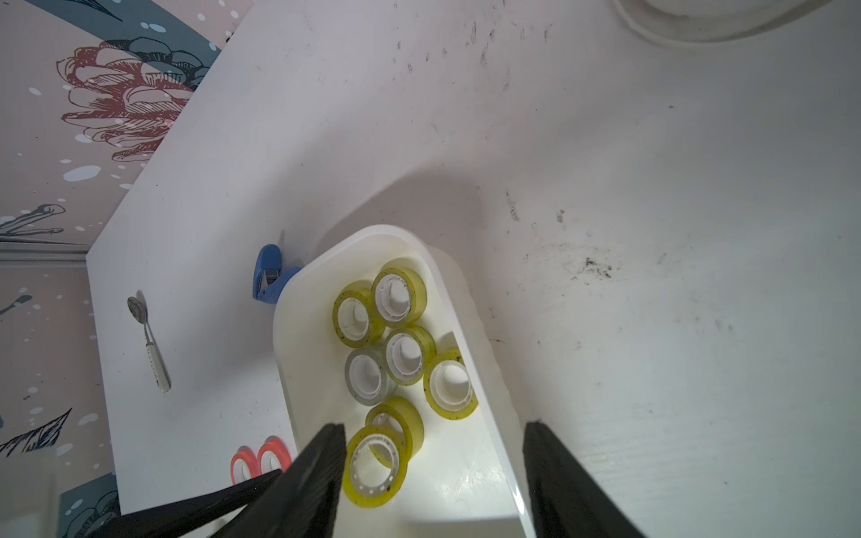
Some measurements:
Seen from the wrist camera, if the gripper carried a box over to the blue clip, which way would the gripper move, left or right?
=> left
Would the blue clip get closer to the centre if the camera's view shifted right?
=> no
